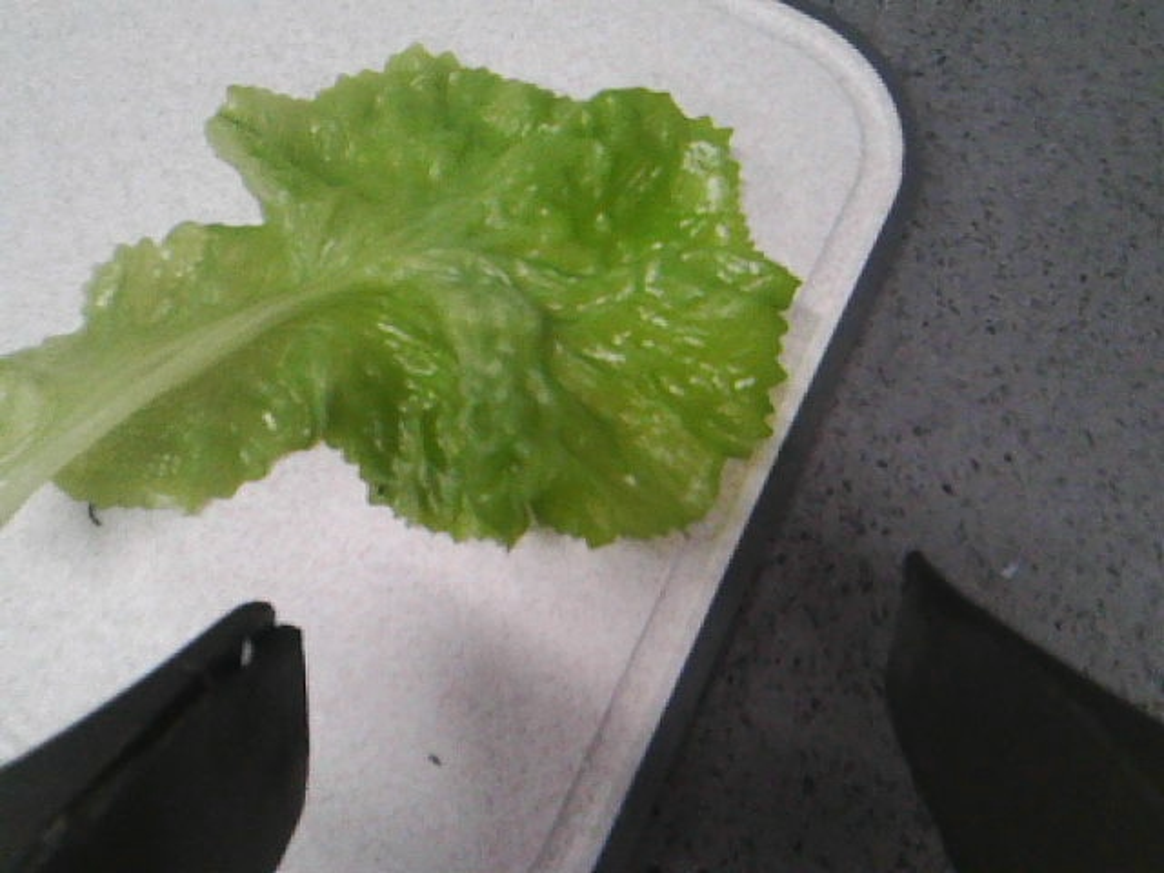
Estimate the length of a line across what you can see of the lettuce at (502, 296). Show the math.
Actual size ~ 13.7 cm
Edges: (93, 279), (780, 309)
Size in the image = sqrt((780 - 93)**2 + (309 - 279)**2) = 688 px
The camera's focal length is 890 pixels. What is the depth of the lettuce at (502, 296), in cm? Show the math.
Depth = focal length * actual size / size in the image = 890 * 13.7 / 688 = 17.7 cm
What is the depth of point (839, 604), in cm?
19.7
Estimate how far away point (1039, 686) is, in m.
0.086
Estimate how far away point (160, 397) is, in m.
0.168
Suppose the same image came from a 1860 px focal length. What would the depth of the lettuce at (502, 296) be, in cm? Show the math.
Depth = focal length * actual size / size in the image = 1860 * 13.7 / 688 = 37.0 cm
